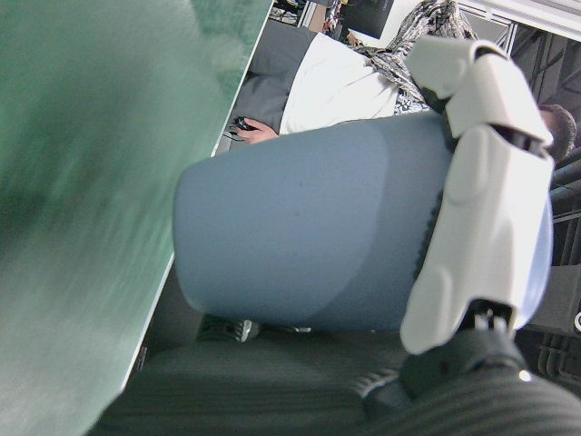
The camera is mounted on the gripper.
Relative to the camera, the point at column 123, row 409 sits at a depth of 8.8 cm.
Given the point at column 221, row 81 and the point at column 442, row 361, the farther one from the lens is the point at column 221, row 81.
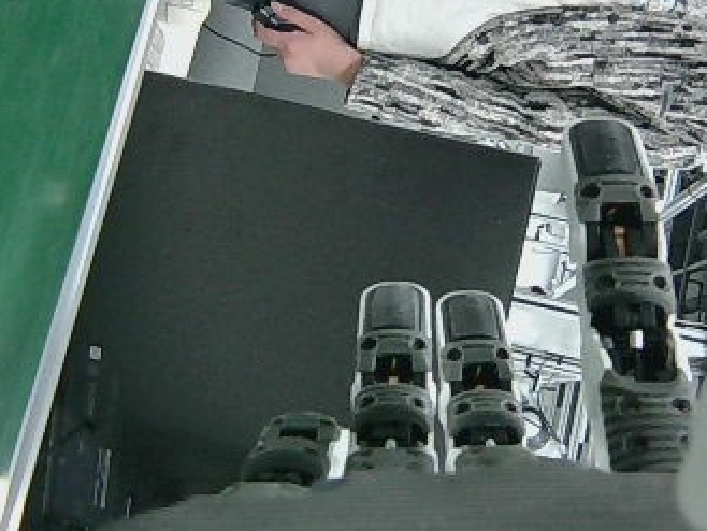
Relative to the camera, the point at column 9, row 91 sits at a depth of 21.0 cm.
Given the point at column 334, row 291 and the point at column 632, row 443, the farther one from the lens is the point at column 334, row 291.
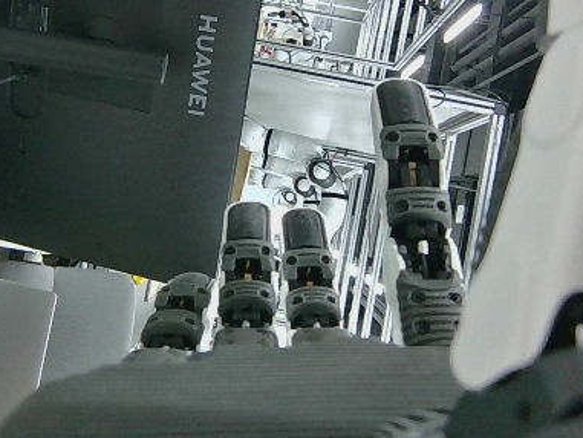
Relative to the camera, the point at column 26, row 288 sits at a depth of 89.7 cm.
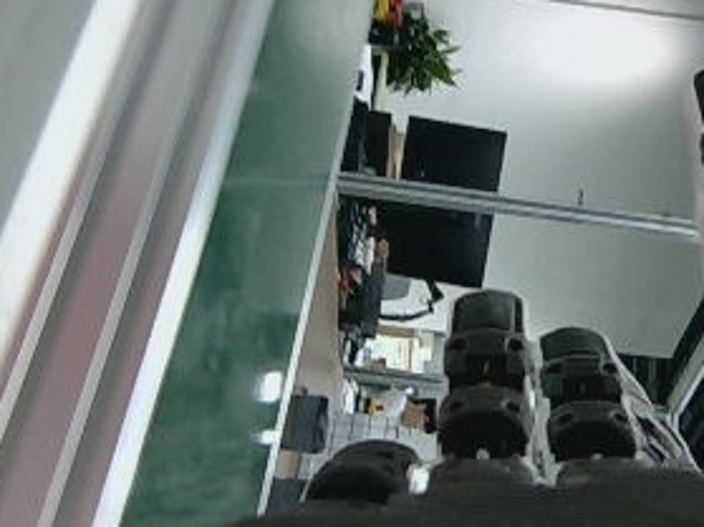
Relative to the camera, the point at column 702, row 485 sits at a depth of 10.8 cm.
